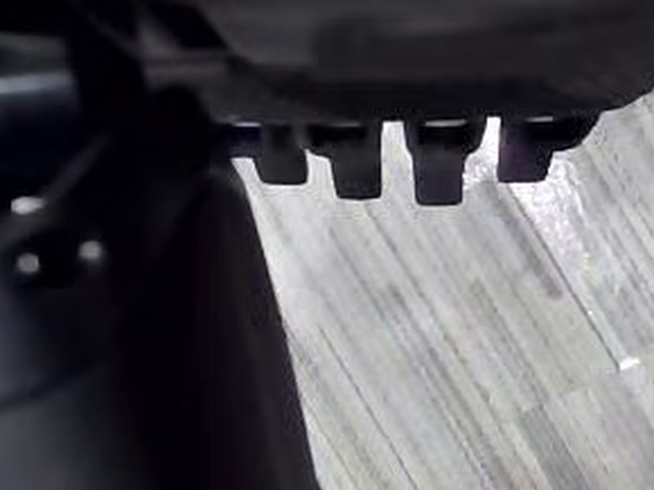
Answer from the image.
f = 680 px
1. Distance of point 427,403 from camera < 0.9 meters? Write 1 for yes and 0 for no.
1
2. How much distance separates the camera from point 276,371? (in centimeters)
7.4 centimeters
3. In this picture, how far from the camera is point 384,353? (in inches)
28.1 inches
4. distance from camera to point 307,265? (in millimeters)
715 millimeters
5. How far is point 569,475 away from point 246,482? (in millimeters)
702 millimeters
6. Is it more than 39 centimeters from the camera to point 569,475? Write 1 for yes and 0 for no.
1
